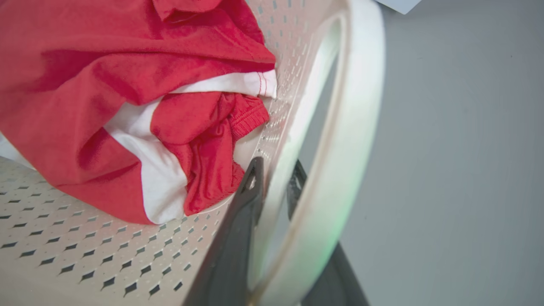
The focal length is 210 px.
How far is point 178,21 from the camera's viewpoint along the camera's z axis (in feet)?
0.528

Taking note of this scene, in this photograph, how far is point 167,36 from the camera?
157mm

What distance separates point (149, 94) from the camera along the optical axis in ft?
0.514

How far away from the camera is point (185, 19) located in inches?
6.38

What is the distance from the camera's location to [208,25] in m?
0.171

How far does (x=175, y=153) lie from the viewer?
0.574 ft

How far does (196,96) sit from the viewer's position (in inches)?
6.78

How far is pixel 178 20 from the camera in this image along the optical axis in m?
0.161
